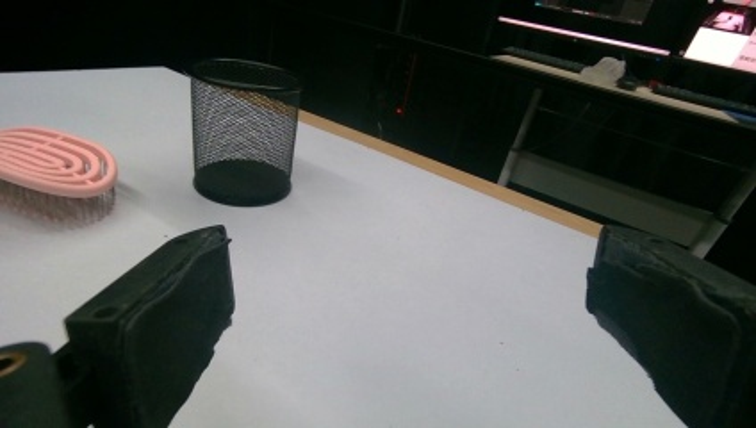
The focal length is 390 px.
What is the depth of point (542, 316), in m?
0.27
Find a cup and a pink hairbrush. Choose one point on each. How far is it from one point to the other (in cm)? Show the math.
Cup: at (245, 91), depth: about 26.9 cm
Pink hairbrush: at (59, 172), depth: about 25.0 cm
Difference in the image plane: about 12.8 cm
Depth difference = 26.9 - 25.0 = 1.9 cm
Total distance = sqrt(difference in the image plane^2 + depth difference^2) = sqrt(12.8^2 + 1.9^2) = 12.9 cm
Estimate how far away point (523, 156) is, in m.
1.68
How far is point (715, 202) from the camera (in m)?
1.43
